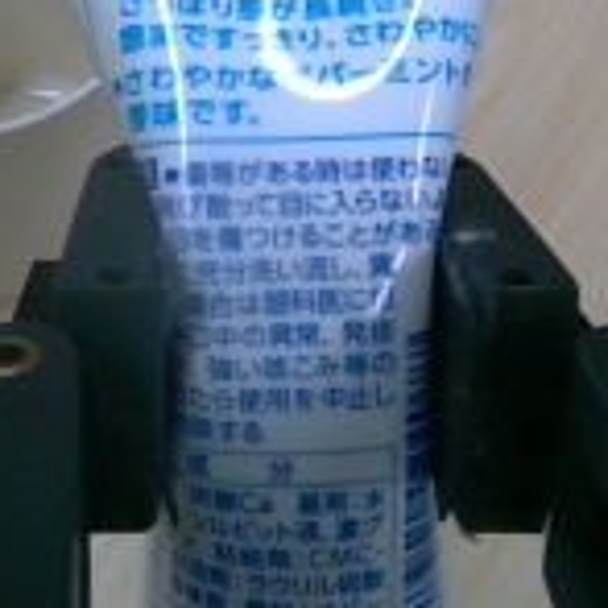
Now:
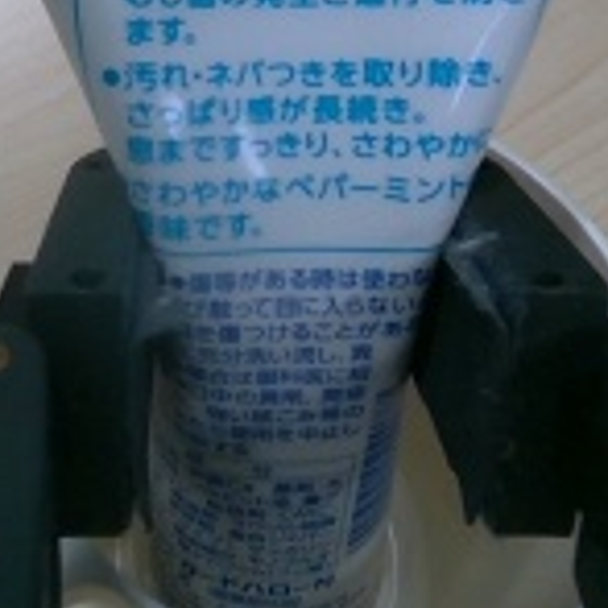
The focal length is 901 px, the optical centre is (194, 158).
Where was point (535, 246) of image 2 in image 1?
on the gripper
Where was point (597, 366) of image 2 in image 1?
on the gripper
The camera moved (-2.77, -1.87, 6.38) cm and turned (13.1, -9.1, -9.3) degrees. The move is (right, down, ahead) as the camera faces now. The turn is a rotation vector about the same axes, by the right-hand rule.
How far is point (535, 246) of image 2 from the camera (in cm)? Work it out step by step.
Match in image 1: it moves with the camera, so can't triangulate
Depth by eye ≈ 8.2 cm
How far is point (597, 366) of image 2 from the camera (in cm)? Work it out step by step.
Match in image 1: it moves with the camera, so can't triangulate
Depth by eye ≈ 7.5 cm
